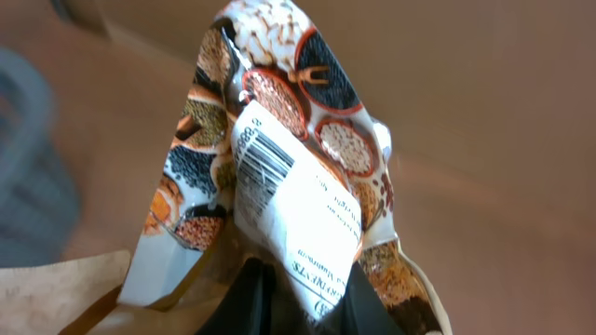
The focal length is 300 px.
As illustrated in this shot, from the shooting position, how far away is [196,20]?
56.0 cm

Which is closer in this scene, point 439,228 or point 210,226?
point 210,226

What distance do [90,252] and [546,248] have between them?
1.012 m

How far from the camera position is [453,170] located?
0.754 m

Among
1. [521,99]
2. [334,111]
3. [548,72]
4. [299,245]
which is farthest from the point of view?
[521,99]

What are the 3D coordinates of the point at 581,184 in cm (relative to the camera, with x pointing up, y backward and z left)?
(-3.7, -68.2, -64.3)

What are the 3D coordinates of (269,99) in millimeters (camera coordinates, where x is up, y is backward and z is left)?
(22, -96, 10)

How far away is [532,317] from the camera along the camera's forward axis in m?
0.673

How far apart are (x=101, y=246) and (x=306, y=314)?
517mm

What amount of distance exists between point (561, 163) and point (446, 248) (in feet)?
0.983

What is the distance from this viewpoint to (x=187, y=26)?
579 mm

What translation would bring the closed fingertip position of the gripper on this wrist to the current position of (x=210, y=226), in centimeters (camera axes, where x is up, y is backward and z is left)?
(1.4, -0.5, 2.8)

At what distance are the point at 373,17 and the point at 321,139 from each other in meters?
0.430

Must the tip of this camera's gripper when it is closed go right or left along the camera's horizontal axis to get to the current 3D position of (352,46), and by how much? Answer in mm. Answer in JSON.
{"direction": "right", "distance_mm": 91}

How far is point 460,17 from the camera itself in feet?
1.397

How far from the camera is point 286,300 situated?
86 millimetres

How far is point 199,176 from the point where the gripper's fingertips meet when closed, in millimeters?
44

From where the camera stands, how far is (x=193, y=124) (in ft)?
0.313

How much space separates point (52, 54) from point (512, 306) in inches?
43.33

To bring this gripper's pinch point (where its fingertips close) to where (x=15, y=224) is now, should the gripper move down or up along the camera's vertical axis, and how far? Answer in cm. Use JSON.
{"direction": "down", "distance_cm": 5.0}

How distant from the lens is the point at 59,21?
618 mm

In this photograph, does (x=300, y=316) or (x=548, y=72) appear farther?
(x=548, y=72)

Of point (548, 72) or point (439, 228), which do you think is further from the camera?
point (439, 228)

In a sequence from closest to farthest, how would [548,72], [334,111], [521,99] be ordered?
1. [334,111]
2. [548,72]
3. [521,99]

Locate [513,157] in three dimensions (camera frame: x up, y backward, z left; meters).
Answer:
(0.024, -0.656, -0.468)

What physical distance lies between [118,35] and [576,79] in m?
0.853

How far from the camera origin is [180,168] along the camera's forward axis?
0.313ft
